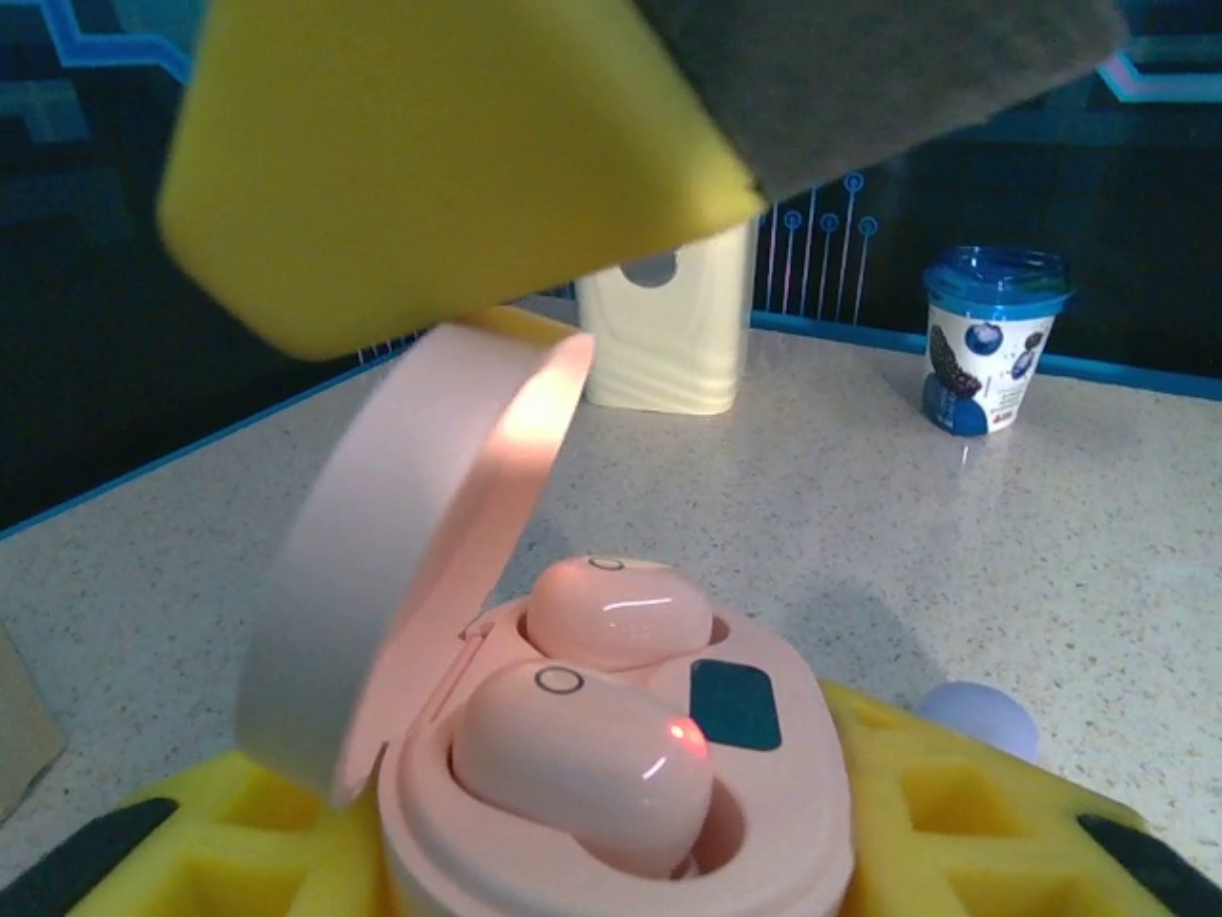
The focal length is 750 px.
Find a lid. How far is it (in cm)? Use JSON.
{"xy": [413, 516], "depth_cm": 5.0}
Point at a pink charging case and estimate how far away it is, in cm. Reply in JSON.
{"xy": [375, 631], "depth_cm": 4.9}
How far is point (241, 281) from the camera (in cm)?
5.4
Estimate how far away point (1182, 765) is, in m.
0.278
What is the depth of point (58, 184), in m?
0.461
